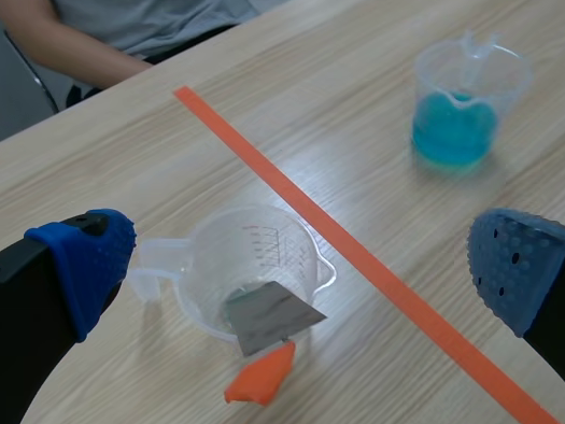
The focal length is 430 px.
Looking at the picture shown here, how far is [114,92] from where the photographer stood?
1.660 feet

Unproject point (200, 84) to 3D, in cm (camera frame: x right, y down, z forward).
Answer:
(-9.9, -15.5, 50.8)

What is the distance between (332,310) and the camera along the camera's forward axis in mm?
337

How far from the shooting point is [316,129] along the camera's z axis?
1.495 feet

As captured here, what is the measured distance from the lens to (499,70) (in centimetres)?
39.1

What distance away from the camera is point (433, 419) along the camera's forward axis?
290mm

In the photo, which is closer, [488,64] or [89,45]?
[488,64]

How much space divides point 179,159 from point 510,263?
0.382 meters

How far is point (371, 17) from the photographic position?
1.896 ft

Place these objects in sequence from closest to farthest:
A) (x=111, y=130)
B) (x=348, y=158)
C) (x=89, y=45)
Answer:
(x=348, y=158)
(x=111, y=130)
(x=89, y=45)

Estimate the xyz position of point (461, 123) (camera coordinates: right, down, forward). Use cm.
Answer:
(15.5, -7.7, 37.1)

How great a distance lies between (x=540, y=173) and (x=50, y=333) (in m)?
0.444

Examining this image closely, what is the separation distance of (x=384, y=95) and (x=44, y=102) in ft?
2.732

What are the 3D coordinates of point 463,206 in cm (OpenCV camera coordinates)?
(16.5, -0.5, 39.1)

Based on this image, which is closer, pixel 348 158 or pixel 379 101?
pixel 348 158

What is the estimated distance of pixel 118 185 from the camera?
42.0 centimetres

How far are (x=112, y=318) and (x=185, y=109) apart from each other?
0.252 meters

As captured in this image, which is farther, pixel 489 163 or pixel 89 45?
pixel 89 45

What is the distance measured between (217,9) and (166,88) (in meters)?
0.374

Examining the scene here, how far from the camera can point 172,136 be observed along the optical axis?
45.8cm

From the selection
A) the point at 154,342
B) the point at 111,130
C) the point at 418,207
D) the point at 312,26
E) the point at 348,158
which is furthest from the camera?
the point at 312,26

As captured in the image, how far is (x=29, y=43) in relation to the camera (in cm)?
68.1

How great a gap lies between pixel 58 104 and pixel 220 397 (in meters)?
0.828
